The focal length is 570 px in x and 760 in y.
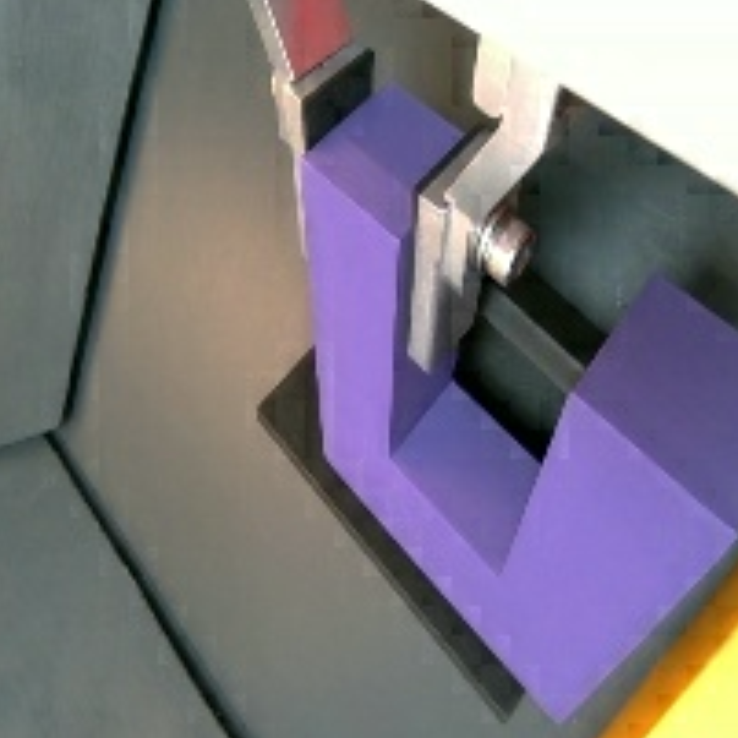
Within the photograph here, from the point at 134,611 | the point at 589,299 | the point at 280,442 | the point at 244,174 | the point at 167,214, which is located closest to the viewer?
the point at 589,299

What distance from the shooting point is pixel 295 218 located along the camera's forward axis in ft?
0.815

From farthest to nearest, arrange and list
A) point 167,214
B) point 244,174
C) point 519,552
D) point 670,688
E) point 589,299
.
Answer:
point 167,214 > point 244,174 > point 589,299 > point 670,688 > point 519,552

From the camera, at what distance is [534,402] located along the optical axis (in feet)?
0.641

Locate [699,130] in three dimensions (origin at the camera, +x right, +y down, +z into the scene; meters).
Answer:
(0.037, -0.020, 0.066)

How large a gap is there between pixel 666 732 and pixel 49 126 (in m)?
0.321

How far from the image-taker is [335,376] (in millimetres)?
169

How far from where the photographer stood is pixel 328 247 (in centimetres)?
14.0

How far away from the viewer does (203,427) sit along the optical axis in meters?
0.292

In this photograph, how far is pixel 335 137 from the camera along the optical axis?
5.28 inches

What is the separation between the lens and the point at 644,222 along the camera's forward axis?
0.179 m

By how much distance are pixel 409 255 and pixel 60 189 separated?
24.8cm

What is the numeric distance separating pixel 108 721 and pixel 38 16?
269 millimetres

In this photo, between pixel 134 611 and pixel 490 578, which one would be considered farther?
pixel 134 611

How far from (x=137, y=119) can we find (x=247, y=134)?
3.03 inches

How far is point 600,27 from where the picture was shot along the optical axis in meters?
0.070

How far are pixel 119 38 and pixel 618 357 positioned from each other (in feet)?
0.865

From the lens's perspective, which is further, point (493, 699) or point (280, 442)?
point (280, 442)

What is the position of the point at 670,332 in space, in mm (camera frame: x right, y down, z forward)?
(57, -5, 109)

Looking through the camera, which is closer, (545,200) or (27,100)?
(545,200)

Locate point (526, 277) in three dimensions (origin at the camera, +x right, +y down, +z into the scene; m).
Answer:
(0.051, -0.022, 0.186)

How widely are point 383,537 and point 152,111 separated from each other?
0.202 meters

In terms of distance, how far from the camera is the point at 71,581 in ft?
1.079
